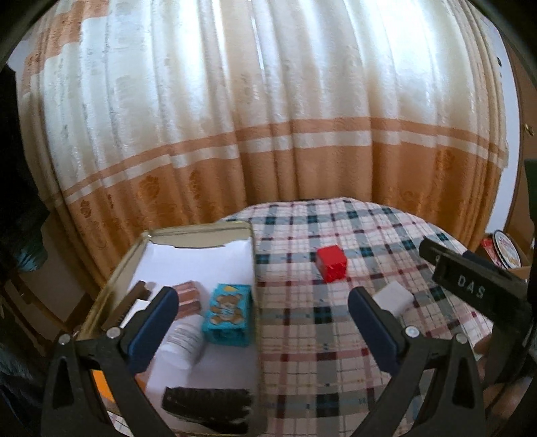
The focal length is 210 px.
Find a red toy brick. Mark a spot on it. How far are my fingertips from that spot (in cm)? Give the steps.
Where the fingertips would meet: at (262, 283), depth ≈ 13.1 cm
Red toy brick: at (331, 261), depth ≈ 24.6 cm
Forward = object depth - fingertip depth = 24.6 - 13.1 = 11.5 cm
Right of the fingertips ≈ 8.6 cm
Down from the fingertips ≈ 0.5 cm
Total distance = √(forward² + right² + down²) = √(11.5² + 8.6² + 0.5²) = 14.4 cm
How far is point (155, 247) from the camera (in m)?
0.33
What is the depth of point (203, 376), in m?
0.15
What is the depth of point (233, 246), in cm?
33.4
